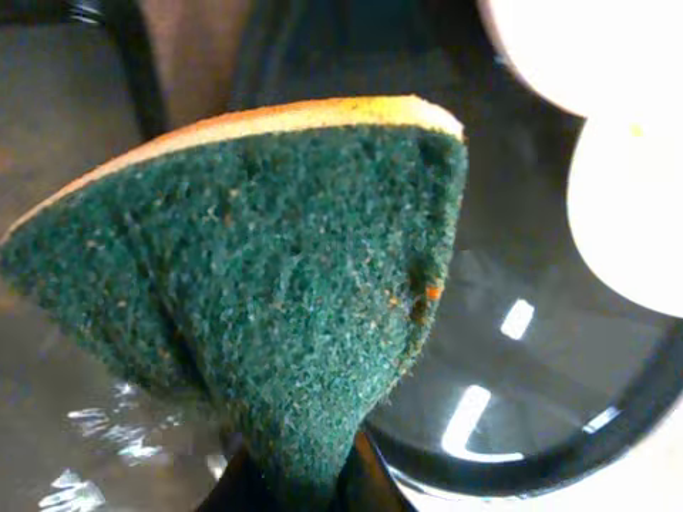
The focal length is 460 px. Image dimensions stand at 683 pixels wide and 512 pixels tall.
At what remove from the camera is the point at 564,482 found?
0.982 feet

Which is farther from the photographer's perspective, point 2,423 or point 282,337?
point 2,423

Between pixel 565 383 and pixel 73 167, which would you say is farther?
pixel 565 383

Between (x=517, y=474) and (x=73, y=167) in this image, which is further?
(x=517, y=474)

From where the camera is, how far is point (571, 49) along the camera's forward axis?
0.860 feet

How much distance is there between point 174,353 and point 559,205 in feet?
0.875

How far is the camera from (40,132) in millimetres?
169

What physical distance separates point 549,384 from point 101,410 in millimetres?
251

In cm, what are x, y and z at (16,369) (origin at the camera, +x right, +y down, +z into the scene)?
(-12.8, 4.5, 17.2)

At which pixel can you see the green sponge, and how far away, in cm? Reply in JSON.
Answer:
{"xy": [268, 270], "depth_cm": 6.0}

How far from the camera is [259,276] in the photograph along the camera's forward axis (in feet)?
0.196

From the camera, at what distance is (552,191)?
0.277m

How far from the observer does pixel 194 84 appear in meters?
0.193

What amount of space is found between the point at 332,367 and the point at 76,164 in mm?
161

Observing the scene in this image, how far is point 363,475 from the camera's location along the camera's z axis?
0.204ft

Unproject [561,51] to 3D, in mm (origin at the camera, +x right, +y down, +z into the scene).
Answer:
(119, -111, 258)

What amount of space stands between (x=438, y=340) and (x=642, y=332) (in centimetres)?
16.3

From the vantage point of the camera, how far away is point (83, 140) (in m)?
0.176
